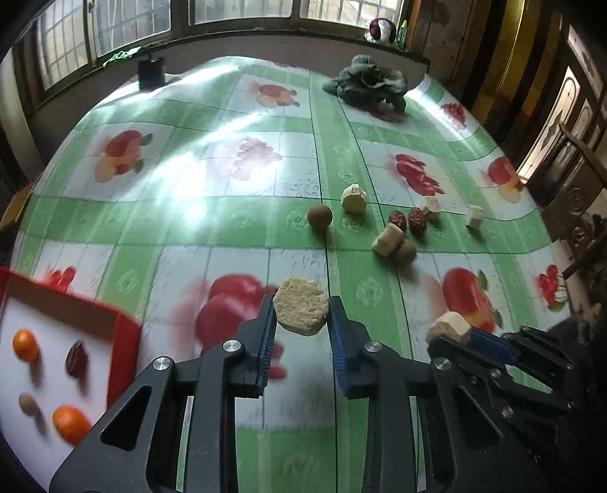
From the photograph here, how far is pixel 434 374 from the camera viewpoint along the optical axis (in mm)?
60

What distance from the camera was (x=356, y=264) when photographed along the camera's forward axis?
0.191m

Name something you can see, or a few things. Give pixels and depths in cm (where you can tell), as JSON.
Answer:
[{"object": "green checked tablecloth", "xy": [189, 212], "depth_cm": 20.7}, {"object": "dark red date", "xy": [76, 359]}, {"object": "dark leafy vegetable", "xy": [368, 83], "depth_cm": 36.5}, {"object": "red tray", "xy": [125, 333], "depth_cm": 11.8}]

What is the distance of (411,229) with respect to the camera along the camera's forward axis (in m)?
0.220

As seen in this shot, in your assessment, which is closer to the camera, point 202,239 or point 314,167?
point 202,239

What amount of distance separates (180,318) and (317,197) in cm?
16.7

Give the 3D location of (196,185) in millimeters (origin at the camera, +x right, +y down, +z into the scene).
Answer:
(-112, -67, 228)

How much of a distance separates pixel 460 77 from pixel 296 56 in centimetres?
100.4

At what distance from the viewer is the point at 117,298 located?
15.0cm

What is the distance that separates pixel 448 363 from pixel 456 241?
0.203m

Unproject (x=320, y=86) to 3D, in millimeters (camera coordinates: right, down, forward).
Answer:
(43, -358, 428)

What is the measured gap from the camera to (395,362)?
0.226 feet

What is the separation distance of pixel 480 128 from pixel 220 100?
1.593ft

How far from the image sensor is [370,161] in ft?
0.916

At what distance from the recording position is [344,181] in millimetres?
249

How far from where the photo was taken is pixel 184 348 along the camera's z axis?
0.138 m

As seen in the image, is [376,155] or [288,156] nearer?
[288,156]

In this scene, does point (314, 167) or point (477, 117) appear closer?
point (314, 167)
